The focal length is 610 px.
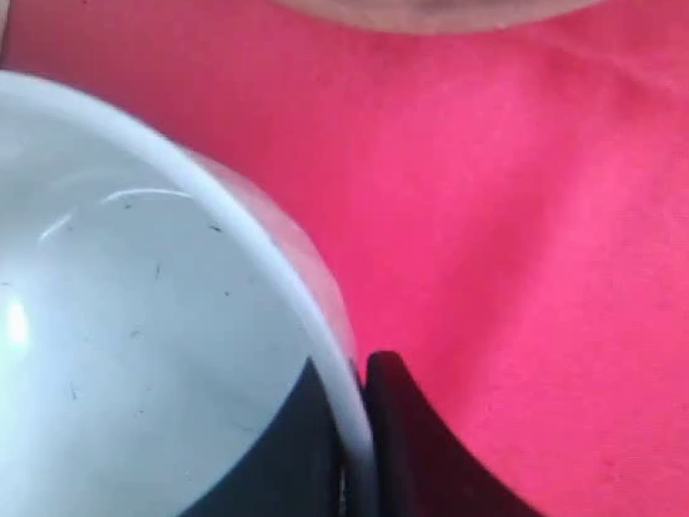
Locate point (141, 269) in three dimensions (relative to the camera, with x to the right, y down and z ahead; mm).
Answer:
(-48, 2, 147)

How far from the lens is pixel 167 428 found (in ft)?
0.504

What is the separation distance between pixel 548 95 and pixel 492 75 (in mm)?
11

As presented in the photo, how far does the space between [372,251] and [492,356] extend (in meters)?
0.035

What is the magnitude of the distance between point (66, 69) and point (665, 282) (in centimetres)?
14.1

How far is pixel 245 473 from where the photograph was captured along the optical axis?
0.254 ft

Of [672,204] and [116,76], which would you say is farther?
[116,76]

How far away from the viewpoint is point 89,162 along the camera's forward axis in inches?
5.17

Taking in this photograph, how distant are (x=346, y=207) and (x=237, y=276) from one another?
0.030 m

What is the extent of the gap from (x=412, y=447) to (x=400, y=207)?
0.200 ft

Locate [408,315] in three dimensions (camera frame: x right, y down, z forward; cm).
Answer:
(1.5, 1.3, 14.0)

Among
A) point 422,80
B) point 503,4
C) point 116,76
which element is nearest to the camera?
point 503,4

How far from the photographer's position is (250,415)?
15.0 centimetres

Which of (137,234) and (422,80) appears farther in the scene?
(137,234)

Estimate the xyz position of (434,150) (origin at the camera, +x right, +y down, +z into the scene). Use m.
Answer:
(0.019, -0.022, 0.126)

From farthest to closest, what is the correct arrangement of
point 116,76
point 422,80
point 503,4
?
point 116,76 > point 422,80 > point 503,4

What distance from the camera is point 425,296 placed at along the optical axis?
0.137 m

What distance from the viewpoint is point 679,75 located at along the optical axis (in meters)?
0.109

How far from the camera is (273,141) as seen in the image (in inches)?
5.35

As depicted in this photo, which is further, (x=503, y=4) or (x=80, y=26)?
(x=80, y=26)

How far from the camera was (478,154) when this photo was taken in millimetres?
124

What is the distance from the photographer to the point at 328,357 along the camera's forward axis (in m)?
0.097
